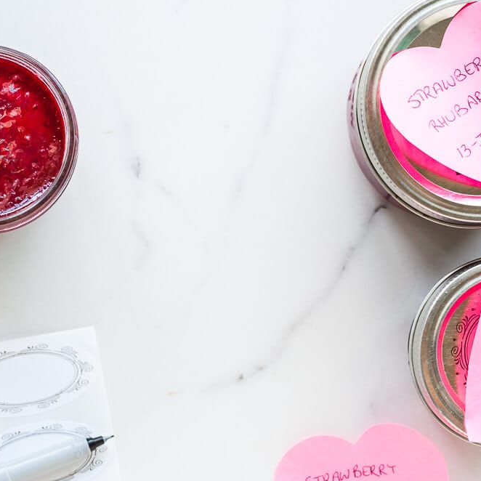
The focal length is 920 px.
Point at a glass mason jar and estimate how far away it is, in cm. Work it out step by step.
Location: (453, 341)
Opposite edges: (440, 421), (470, 261)
Apparent size = √((470 - 440)² + (421 - 261)²) = 163 px
Physical size ≈ 5.9 cm
Depth = focal length × physical size / apparent size = 920 × 5.9 / 163 = 33.3 cm
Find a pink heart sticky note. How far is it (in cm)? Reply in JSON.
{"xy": [479, 96], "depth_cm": 32.7}
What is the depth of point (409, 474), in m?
0.359
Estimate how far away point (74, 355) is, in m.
0.350
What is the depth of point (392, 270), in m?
0.358
